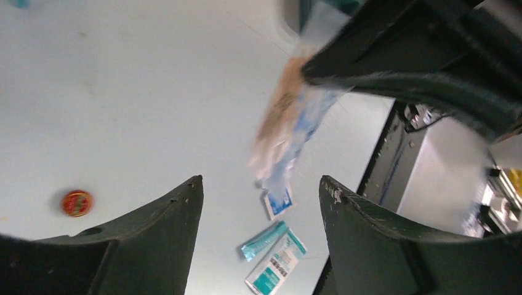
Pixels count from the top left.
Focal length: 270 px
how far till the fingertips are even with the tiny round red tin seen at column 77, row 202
Around 4.3 centimeters to go.
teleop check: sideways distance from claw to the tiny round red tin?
Looks like 18.0 centimeters left.
